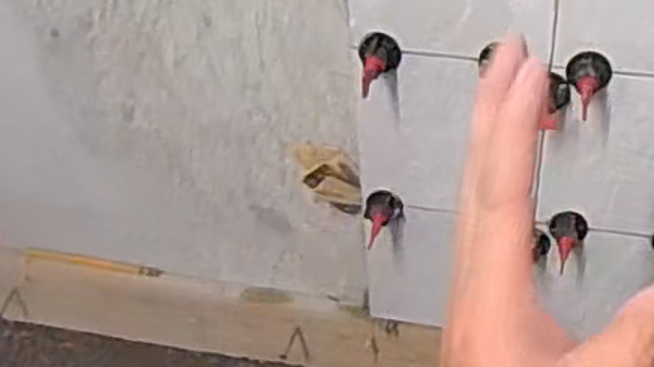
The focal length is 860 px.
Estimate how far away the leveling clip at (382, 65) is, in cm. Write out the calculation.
Edges: (368, 32), (368, 96)
True span ~ 4.7 cm
Apparent span = 96 - 32 = 64 px
Depth = focal length * true span / apparent span = 860 * 4.7 / 64 = 63.2 cm
